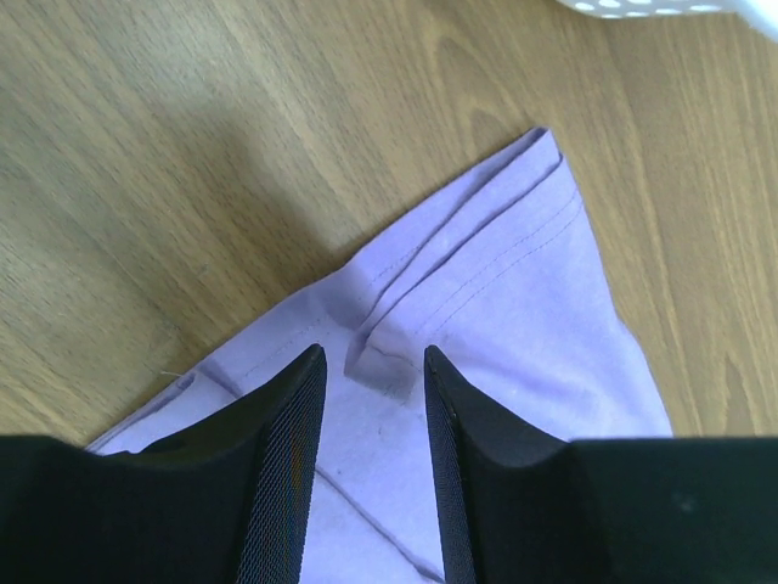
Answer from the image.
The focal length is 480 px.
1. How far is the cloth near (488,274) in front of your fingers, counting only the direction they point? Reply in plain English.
For the fingertips to be even with the cloth near (488,274), the arm must advance 0.044 meters.
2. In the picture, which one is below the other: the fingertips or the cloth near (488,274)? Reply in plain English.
The fingertips appear below the cloth near (488,274) in the picture.
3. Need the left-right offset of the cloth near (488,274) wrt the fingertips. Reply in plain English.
To line the gripper up with the cloth near (488,274), it needs to move 0.044 meters right.
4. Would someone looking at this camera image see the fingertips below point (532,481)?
No.
